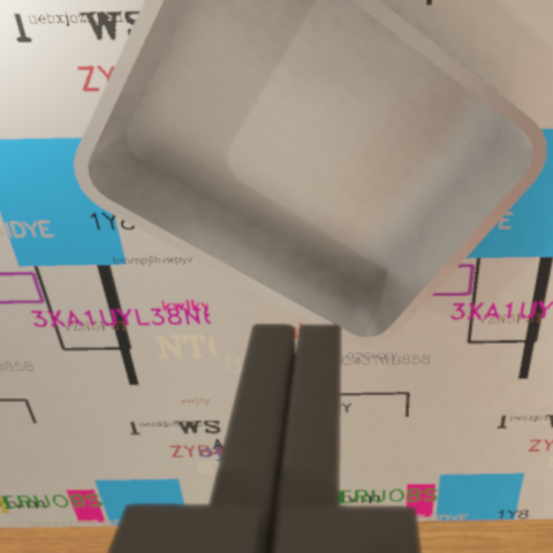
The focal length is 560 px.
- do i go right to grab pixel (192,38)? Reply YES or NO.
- NO
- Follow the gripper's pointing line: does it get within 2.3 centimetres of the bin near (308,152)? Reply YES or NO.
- NO
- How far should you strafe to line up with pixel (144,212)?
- left 11 centimetres
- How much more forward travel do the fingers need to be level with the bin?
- 28 centimetres
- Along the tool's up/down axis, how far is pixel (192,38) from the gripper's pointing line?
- up 3 centimetres
